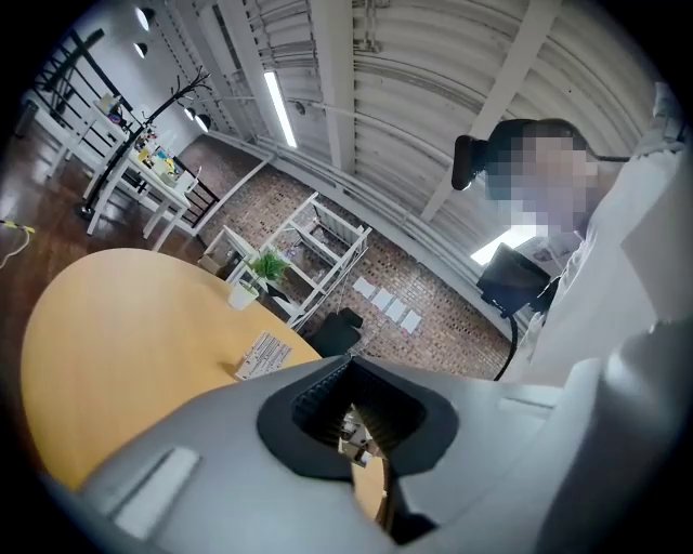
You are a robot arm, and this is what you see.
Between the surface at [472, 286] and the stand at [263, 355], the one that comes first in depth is the stand at [263, 355].
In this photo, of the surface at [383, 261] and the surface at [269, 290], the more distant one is the surface at [383, 261].
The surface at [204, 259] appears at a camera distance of 2.27 metres.
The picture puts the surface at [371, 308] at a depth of 2.99 metres.
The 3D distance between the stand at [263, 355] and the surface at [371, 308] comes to 2.68 metres.
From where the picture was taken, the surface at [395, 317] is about 2.95 metres away.
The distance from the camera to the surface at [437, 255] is 3.14 metres.
